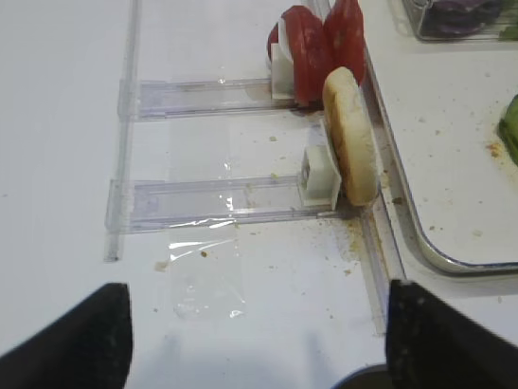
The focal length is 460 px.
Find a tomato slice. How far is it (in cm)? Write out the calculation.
Pixel: (343, 26)
Endpoints: (330, 43), (364, 40)
Size in pixels = √((364 - 330)² + (43 - 40)²) = 34 px
True size ≈ 2.6 cm
Distance from the camera = focal length · true size / size in pixels = 460 · 2.6 / 34 = 35.2 cm
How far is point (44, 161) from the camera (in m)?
0.344
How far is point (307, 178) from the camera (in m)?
0.301
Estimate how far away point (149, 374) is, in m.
0.262
